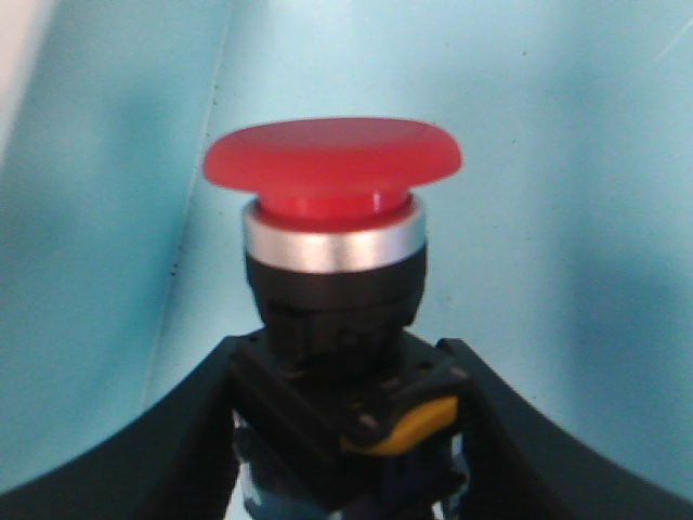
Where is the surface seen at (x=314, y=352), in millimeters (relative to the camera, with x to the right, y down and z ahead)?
(-5, 17, 88)

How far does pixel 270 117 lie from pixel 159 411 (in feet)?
0.557

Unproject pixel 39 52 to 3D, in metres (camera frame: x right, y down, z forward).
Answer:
(-0.073, -0.047, 0.130)

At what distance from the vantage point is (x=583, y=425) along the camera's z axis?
0.669ft

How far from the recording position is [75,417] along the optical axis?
16.0 centimetres

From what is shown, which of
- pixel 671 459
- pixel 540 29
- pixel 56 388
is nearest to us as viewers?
pixel 56 388

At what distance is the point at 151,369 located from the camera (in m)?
0.204

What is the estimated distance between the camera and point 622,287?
0.215 m

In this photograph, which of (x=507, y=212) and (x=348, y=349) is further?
(x=507, y=212)

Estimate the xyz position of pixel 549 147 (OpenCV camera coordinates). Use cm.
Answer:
(8.8, -4.2, 22.9)

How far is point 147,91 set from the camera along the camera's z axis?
180mm

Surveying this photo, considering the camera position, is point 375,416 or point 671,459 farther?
point 671,459

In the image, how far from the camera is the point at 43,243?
0.450 feet

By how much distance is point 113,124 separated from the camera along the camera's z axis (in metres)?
0.162

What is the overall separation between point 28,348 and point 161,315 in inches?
2.93

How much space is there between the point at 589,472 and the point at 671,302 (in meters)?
0.175

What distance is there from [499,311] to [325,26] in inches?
5.80

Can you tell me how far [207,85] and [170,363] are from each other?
0.116m

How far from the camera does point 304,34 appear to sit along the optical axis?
243mm

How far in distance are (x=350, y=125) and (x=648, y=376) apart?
6.91 inches

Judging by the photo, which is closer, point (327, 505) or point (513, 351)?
point (327, 505)

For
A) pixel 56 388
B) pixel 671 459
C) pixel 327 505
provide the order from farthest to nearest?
pixel 671 459 > pixel 56 388 > pixel 327 505

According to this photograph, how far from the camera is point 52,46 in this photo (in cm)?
13.4
